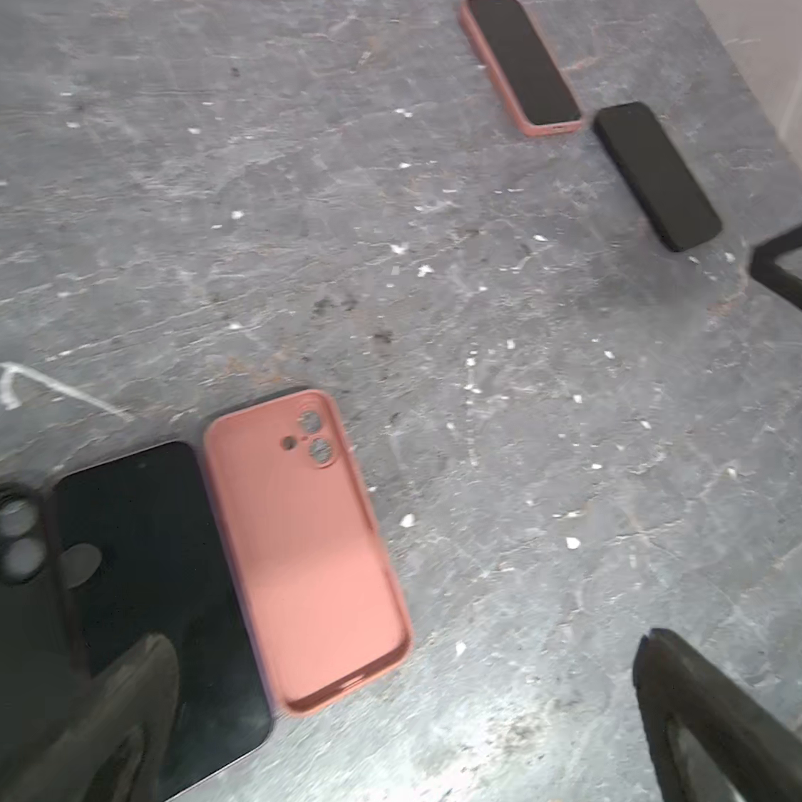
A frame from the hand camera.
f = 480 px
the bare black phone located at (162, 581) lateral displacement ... left: 12.3 centimeters
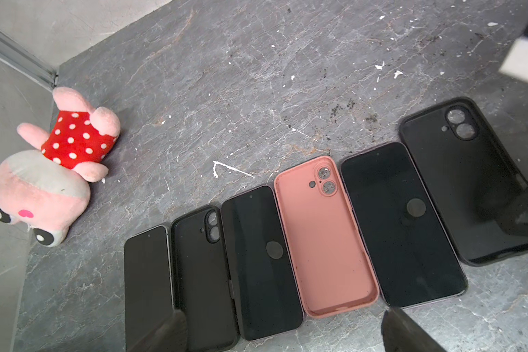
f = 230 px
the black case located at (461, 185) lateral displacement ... right: 17.5 centimeters
